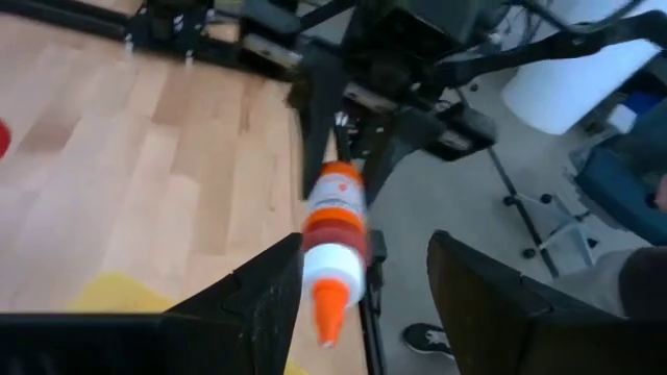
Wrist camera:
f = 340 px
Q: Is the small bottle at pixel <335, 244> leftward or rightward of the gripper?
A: That's left.
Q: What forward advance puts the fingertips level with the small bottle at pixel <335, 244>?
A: Close to 1.4 in.
